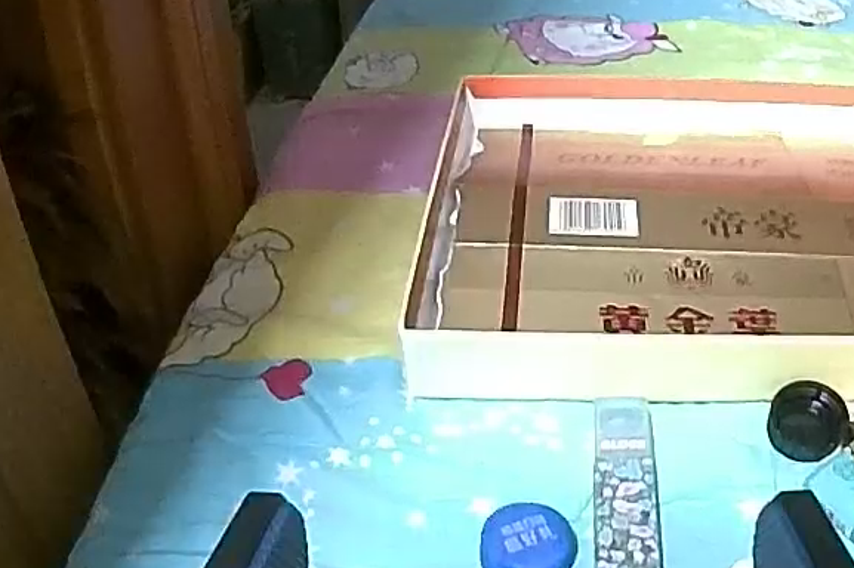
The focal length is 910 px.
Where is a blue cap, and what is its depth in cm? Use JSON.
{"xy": [524, 543], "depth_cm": 27.7}
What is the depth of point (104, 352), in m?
0.338
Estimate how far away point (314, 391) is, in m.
0.346
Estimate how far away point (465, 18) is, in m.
0.690
